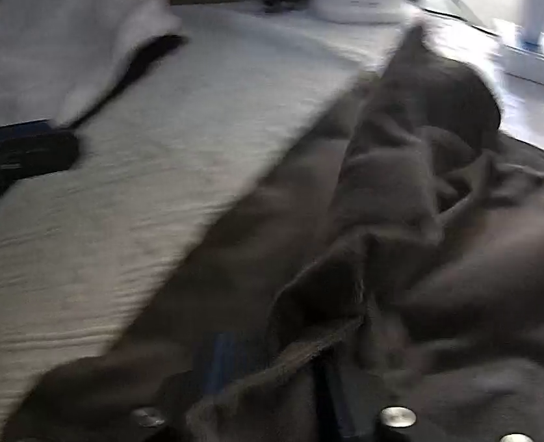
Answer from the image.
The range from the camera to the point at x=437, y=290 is 0.15 meters.
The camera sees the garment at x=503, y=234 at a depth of 0.17 meters.
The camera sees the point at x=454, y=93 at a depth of 0.20 meters.
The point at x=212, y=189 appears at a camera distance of 0.24 meters.
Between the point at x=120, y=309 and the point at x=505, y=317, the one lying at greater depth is the point at x=120, y=309.
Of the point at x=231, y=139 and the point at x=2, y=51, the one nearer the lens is the point at x=231, y=139.
